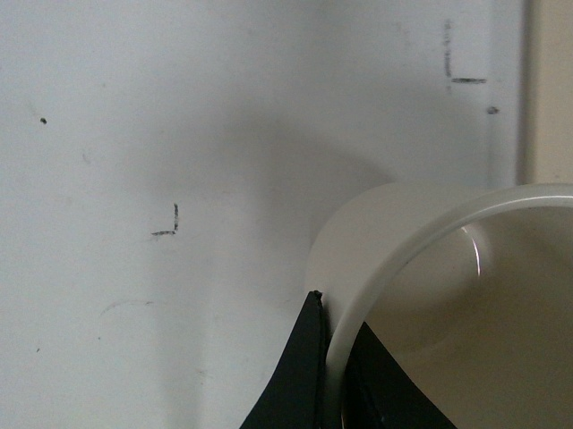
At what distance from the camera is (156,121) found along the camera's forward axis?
178 millimetres

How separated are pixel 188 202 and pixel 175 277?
0.126 feet

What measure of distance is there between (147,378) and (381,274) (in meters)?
0.160

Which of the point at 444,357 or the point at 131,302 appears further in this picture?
the point at 131,302

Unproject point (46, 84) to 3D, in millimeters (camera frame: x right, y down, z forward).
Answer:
(-119, -67, 176)

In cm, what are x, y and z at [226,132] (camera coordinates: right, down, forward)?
(-3.0, -4.3, 17.8)

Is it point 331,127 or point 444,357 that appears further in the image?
point 331,127

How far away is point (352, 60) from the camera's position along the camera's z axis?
0.584 feet

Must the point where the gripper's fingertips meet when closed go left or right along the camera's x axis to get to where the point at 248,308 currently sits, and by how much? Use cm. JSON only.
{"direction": "left", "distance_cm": 2.8}

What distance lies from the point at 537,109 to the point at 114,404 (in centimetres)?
26.3

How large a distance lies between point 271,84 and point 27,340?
0.589 feet

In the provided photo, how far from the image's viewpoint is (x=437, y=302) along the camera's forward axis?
16.4 cm

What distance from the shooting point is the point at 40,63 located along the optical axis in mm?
175

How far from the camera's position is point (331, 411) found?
7.3 centimetres

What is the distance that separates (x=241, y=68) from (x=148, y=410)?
7.12 inches

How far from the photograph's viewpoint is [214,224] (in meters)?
0.179

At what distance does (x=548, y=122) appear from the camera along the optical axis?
0.179m

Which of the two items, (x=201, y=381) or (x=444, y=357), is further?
(x=201, y=381)

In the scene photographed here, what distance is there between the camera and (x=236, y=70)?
0.582 ft

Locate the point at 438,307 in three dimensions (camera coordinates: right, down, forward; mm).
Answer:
(70, 41, 164)

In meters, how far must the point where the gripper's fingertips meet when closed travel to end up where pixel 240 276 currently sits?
0.085

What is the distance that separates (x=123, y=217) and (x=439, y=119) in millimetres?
167

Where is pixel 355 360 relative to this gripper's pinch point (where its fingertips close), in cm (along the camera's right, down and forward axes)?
(0.5, 0.7, -3.0)

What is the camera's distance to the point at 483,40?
0.585 feet

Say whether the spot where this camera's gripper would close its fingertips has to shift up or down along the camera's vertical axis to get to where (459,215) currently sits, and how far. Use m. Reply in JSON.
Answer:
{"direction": "up", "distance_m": 0.022}
